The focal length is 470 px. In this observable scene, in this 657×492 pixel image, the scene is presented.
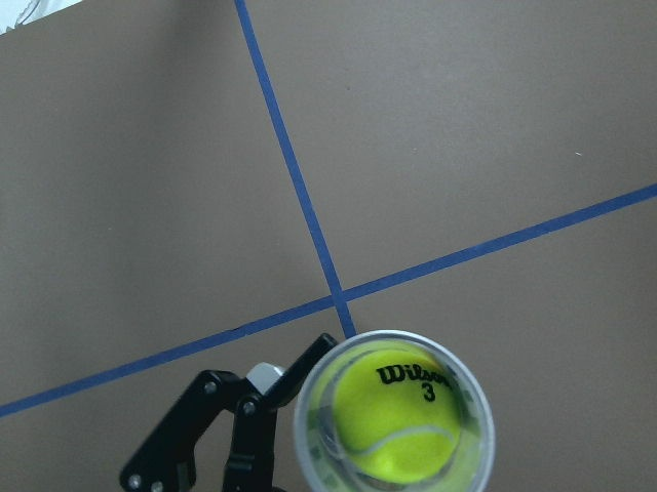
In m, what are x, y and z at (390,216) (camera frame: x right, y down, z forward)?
(0.055, -0.024, 0.419)

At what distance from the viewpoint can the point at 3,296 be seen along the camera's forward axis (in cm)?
45.8

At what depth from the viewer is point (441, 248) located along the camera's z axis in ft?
1.335

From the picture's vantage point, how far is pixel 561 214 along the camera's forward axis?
399mm

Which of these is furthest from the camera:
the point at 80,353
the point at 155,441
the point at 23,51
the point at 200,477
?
the point at 23,51

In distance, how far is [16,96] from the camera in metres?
0.505

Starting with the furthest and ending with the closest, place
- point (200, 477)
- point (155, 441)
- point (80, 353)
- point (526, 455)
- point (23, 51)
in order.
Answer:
1. point (23, 51)
2. point (80, 353)
3. point (200, 477)
4. point (526, 455)
5. point (155, 441)

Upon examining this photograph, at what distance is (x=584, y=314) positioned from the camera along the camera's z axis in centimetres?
38.0

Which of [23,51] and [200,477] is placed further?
[23,51]

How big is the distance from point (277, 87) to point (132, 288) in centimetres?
23.6

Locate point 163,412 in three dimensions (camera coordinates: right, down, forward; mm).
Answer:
(-144, 147, 412)

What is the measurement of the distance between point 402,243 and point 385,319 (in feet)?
0.221

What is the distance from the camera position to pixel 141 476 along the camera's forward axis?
19.6 cm

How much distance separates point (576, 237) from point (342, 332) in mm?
211

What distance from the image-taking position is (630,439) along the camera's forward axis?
1.169 feet

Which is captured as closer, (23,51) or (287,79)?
(287,79)

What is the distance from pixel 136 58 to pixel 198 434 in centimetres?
42.4

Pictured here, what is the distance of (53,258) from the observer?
458mm

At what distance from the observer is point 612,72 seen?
16.44 inches

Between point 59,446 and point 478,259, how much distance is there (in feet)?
1.324

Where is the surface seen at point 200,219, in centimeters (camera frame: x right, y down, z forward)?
(-12.0, -2.3, 44.5)

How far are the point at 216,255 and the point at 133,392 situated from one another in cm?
14.0
